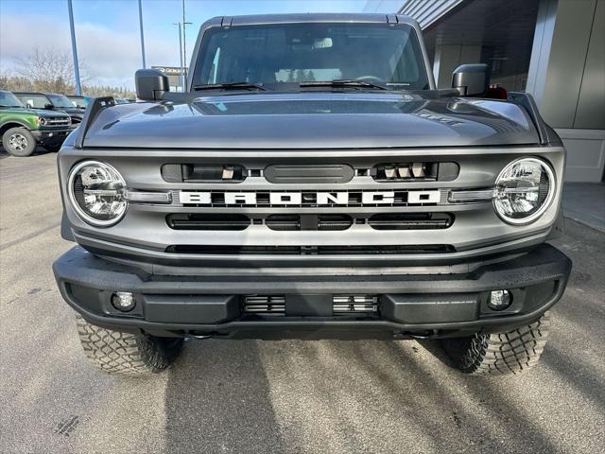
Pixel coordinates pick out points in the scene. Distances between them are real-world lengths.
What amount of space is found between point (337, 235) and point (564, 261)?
984 mm

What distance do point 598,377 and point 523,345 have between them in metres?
0.64

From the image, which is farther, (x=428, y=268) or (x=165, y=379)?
(x=165, y=379)

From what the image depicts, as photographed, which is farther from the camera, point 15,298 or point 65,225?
point 15,298

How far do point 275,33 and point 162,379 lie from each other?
2.47m

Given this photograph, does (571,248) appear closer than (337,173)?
No

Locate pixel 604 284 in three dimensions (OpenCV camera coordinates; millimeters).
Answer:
(2666, 505, 3896)

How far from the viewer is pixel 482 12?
1111 centimetres

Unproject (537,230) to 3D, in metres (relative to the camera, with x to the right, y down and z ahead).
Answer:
(0.98, 0.01, 1.83)

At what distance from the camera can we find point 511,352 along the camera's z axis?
2283 mm

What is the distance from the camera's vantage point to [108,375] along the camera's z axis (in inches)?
102

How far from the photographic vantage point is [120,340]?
2.29 metres

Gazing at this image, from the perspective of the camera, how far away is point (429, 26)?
13.1m

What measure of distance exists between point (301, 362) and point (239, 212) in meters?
1.29

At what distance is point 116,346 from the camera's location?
7.60ft

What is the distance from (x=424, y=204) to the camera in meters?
1.76

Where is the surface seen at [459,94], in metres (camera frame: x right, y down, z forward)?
(1.03, -0.87, 2.88)

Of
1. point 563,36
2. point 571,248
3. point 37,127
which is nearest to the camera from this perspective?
point 571,248

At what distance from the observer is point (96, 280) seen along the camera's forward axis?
1805mm

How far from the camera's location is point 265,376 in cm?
254

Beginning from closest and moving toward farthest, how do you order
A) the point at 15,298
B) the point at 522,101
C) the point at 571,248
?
the point at 522,101 < the point at 15,298 < the point at 571,248

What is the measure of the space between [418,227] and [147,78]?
2.18 meters

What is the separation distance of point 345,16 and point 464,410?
2.76 metres
